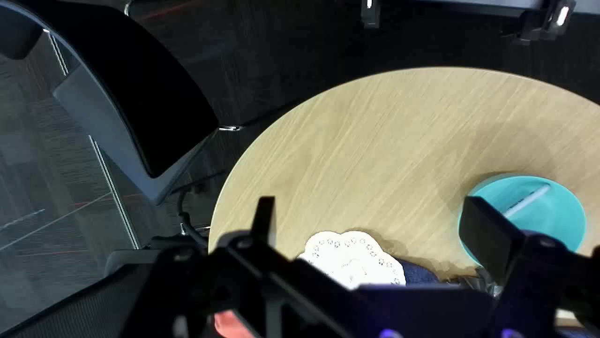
Next: the surface at column 505, row 50 or the bowl near column 564, row 223, which is closer to the camera? Answer in a sentence.
It's the bowl near column 564, row 223.

What's the 3D distance the bowl near column 564, row 223 to the table near column 375, row 136? Tell me briefly.
Roughly 0.314 meters in a straight line.

Say the depth of the surface at column 481, row 181. Tell me briefly.
Around 0.567 meters.

what's the real distance the surface at column 481, row 181 to the surface at column 568, row 127
Tell me briefly.
Close to 0.142 meters.

Which one is more distant from the lens: the surface at column 558, row 46 or the table near column 375, row 136? Answer in a sentence.
The surface at column 558, row 46 is the more distant one.

Which has more distance from the camera: the surface at column 321, row 167 or the surface at column 2, row 317? Answer in a sentence.
The surface at column 2, row 317 lies farther out.

Give me the depth of the surface at column 146, row 256. Answer in a sentence.
The surface at column 146, row 256 sits about 1.047 meters away.

